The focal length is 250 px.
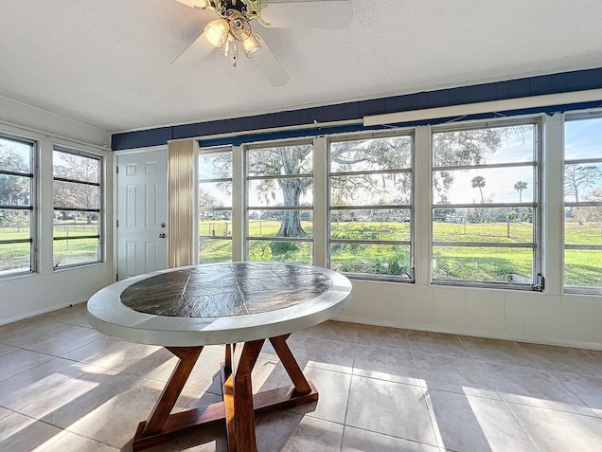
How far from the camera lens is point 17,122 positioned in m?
2.95

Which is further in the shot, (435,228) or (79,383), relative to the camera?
(435,228)

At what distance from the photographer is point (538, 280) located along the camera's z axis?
2.49 metres

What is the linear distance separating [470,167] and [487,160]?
6.7 inches

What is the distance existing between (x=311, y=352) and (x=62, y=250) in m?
3.70

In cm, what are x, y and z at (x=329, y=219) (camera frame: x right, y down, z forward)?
(36, -8, 313)

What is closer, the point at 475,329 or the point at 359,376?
the point at 359,376

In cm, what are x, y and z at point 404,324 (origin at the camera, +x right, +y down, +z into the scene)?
(115, 109, 278)

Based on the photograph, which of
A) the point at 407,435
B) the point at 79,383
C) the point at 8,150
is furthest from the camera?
the point at 8,150

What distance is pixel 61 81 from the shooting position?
2.53m

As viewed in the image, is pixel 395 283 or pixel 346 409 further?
pixel 395 283

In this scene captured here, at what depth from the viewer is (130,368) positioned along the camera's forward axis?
199cm

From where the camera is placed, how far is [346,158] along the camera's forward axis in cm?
306

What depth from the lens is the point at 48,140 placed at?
3249 millimetres

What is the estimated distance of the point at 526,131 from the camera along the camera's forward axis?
254cm

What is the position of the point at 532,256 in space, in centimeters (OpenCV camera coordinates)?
(234, 31, 254)

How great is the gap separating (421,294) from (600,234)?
1674 millimetres

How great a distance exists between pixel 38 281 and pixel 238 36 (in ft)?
12.4

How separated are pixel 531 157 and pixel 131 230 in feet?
17.3

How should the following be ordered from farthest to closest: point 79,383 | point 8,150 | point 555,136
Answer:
point 8,150
point 555,136
point 79,383

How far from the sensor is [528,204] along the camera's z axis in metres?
2.52

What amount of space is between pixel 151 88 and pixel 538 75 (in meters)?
3.84

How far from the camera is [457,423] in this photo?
4.76 feet
